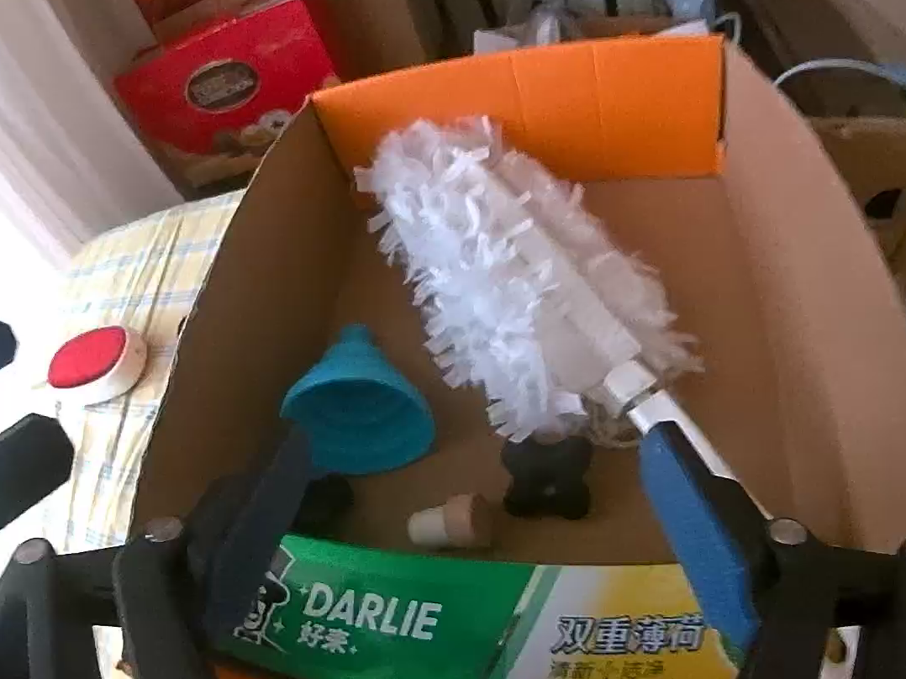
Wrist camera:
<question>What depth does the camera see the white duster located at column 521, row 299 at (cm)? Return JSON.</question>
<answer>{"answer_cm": 19.9}</answer>
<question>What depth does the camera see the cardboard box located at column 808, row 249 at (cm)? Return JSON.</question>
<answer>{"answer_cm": 18.4}</answer>
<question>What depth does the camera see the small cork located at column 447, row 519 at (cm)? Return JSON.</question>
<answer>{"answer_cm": 19.2}</answer>
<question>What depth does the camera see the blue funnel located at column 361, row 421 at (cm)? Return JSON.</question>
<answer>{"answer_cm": 23.4}</answer>
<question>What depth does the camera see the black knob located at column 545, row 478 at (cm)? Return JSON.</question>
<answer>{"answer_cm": 19.2}</answer>
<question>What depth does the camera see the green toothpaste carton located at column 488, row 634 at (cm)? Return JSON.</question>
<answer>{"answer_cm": 13.6}</answer>
